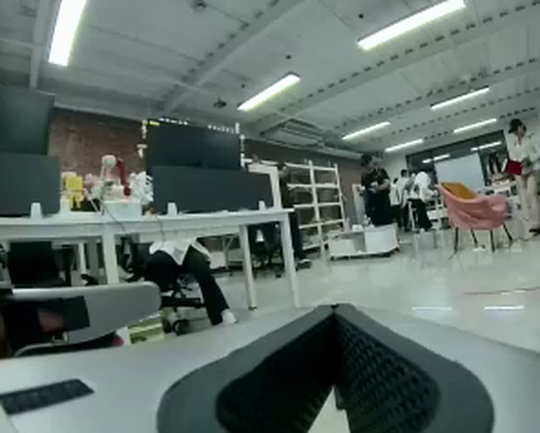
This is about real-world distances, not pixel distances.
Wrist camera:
Input: Quick check: how far is point [387, 309] from point [207, 198]?
Output: 4.4 ft
Input: Find how much deeper point [230, 8] is than point [387, 309] in this image.
Output: 2.6 ft
Input: What's the camera's distance to point [207, 198]?
Output: 5.2 ft
Input: What depth does the camera see point [280, 39] at?
Output: 9.9 ft
Input: So is point [221, 158] further from the camera than 14 ft, would you say? Yes or no?
Output: no
Input: Report the depth value at point [460, 220].
Output: 8.9 ft
